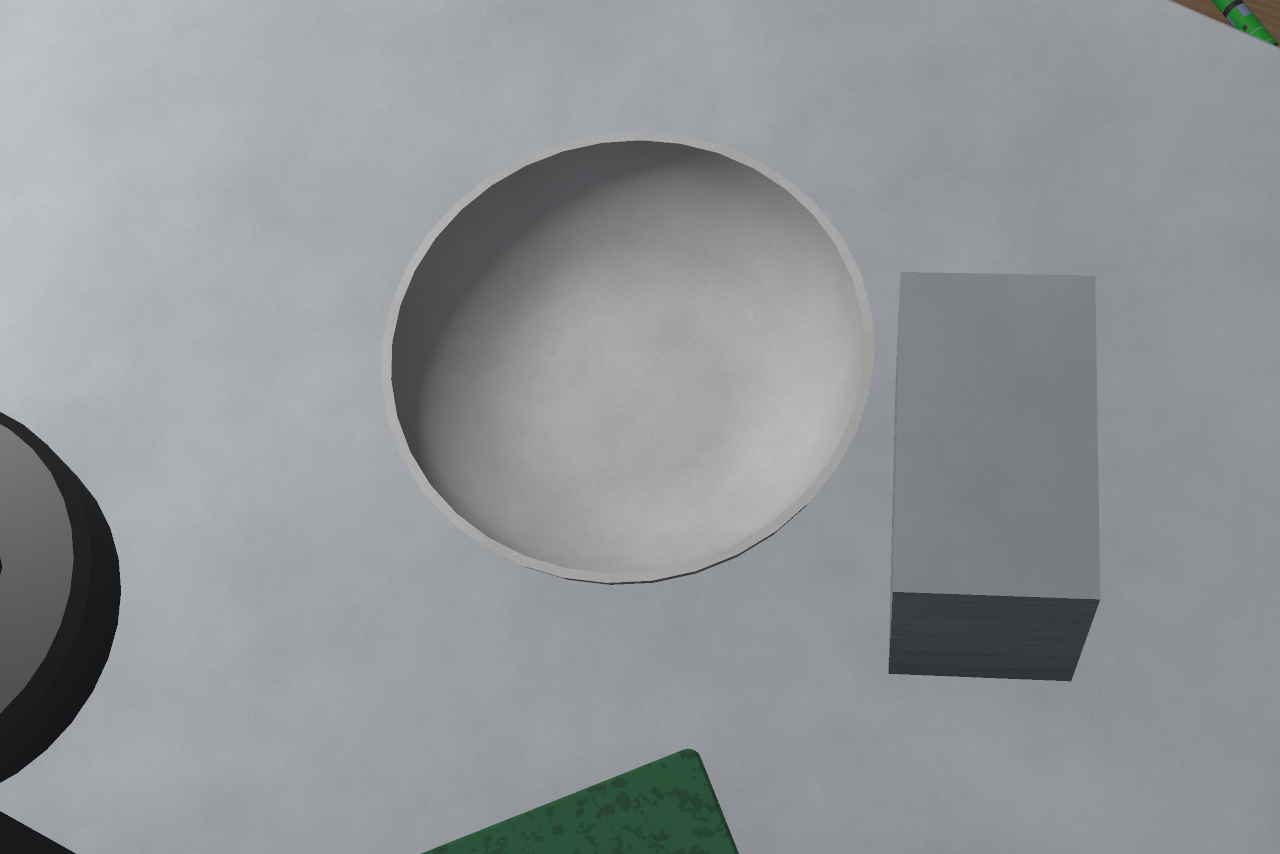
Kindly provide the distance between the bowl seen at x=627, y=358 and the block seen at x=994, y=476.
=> Approximately 5.8 inches.
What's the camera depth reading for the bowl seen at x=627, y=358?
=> Close to 25.6 inches.
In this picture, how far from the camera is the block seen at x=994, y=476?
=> Maybe 21.5 inches.
